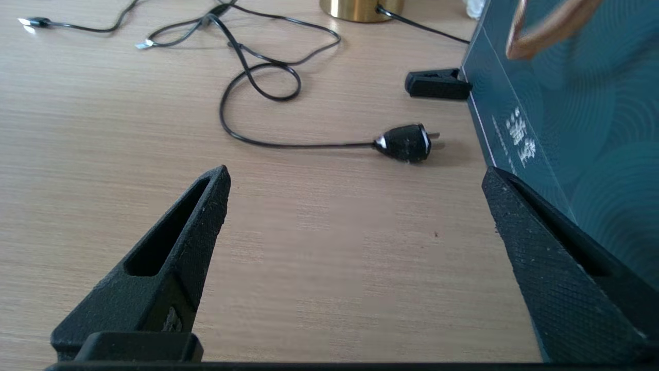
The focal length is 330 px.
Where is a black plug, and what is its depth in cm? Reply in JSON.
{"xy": [403, 143], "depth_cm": 27.1}
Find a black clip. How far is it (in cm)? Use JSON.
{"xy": [429, 84], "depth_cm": 33.6}
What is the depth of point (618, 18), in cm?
15.9
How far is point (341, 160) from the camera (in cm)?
28.1
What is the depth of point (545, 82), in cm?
21.3
